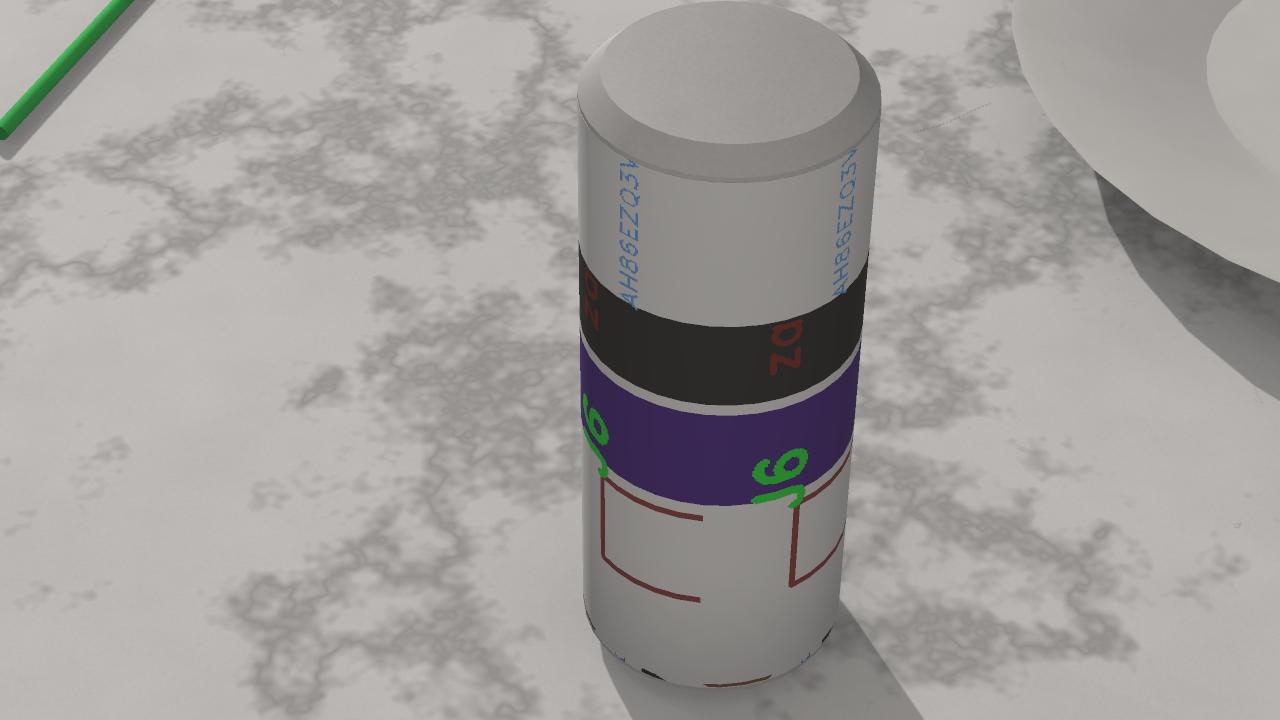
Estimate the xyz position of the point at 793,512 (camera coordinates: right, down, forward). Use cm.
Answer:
(2.9, 2.9, 44.9)

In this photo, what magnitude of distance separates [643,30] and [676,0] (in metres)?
0.265

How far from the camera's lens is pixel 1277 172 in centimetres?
61.3

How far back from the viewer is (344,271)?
1.922 ft

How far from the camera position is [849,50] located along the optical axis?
0.417 metres

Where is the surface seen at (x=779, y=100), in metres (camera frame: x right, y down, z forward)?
(0.024, -0.044, 0.405)

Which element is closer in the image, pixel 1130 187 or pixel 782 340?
pixel 782 340

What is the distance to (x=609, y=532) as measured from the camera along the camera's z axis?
1.514 feet

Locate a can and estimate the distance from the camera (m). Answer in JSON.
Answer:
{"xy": [720, 335], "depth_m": 0.416}

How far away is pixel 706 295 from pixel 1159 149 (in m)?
0.233

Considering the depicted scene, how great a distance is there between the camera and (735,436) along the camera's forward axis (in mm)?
432

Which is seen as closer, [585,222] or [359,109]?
[585,222]

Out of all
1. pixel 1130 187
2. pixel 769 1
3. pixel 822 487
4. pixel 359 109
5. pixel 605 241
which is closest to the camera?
pixel 605 241

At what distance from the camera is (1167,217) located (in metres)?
0.573

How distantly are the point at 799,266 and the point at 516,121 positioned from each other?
0.238 meters

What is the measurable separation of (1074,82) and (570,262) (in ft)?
0.471

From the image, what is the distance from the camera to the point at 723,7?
428mm

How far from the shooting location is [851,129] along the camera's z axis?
0.403 metres
